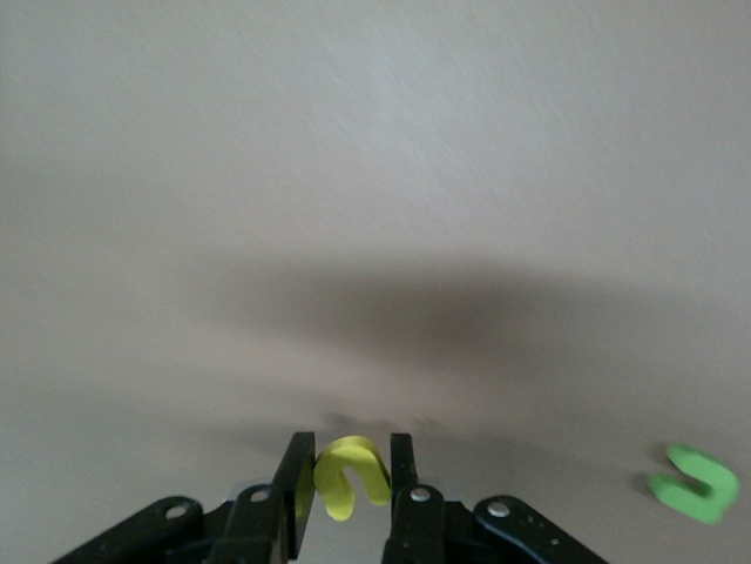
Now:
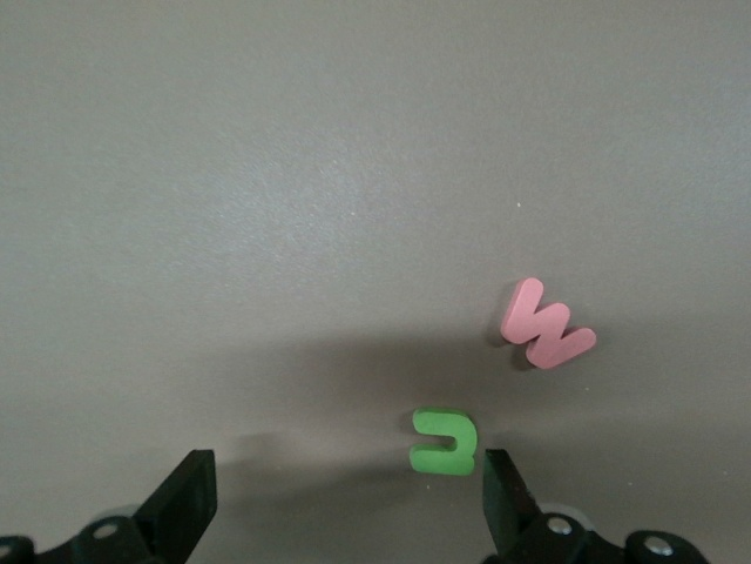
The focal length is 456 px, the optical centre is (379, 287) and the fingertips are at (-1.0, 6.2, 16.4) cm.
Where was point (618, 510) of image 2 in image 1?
out of view
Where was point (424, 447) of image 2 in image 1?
[673, 481]
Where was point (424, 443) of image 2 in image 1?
[668, 475]
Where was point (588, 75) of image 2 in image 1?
out of view
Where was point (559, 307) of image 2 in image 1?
out of view
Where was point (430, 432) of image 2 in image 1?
[690, 473]
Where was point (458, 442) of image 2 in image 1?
[714, 493]
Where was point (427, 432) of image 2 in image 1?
[688, 472]
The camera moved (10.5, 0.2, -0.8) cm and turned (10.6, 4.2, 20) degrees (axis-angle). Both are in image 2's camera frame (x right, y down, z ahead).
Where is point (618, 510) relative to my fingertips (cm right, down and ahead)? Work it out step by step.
Match in image 1: out of view, so can't triangulate
Estimated depth ≈ 17.9 cm
Right of the camera ≈ 9.5 cm
Down from the camera ≈ 8.9 cm
From the fingertips = (right, down, depth) - fingertips = (9.5, 8.9, 17.9) - (-1.0, 6.2, 16.4) = (10.5, 2.7, 1.5) cm
Is that point where the fingertips would close? no
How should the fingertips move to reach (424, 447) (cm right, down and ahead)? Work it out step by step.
Match in image 1: (673, 481)
Lens distortion: small
Corrected for the turn = (673, 481) rotated by (-10.6, -4.2, -20) degrees = (712, 460)
Shift in x = 712 - 424 = 288 px
Pixels from centre = 712 - 379 = 333 px
Depth = (focal length · move right - pixels from centre · move ahead) / shift = (456 · 10.5 - 333 · (-0.8)) / 288 = (4788 - (-266.4)) / 288 = 5054.4 / 288 = 17.5 cm
Right of the camera = (x - centre x) · depth / focal length = (424 - 379) · 17.5 / 456 = 1.7 cm
Down from the camera = (y - centre y) · depth / focal length = (447 - 287) · 17.5 / 456 = 6.1 cm
From the fingertips = (right, down, depth) - fingertips = (1.7, 6.1, 17.5) - (-1.0, 6.2, 16.4) = (2.7, -0.1, 1.1) cm
Is that point where the fingertips would close? maybe
